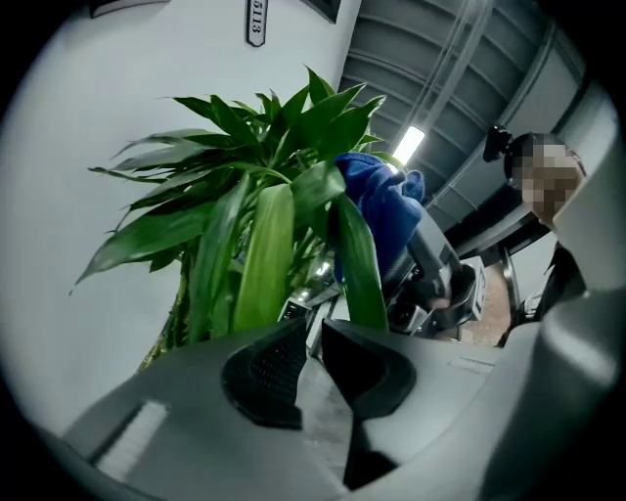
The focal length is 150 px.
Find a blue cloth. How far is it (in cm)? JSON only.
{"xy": [387, 199], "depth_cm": 9.4}
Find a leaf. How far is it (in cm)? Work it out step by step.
Location: (268, 259)
Endpoints: (247, 255), (290, 264)
Size in pixels = √((290 - 247)² + (264 - 255)²) = 44 px
Actual size ≈ 3.4 cm
Distance = focal length · actual size / size in pixels = 150 · 3.4 / 44 = 11.6 cm
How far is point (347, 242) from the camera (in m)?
0.106
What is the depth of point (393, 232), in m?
0.099
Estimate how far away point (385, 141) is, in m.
1.548
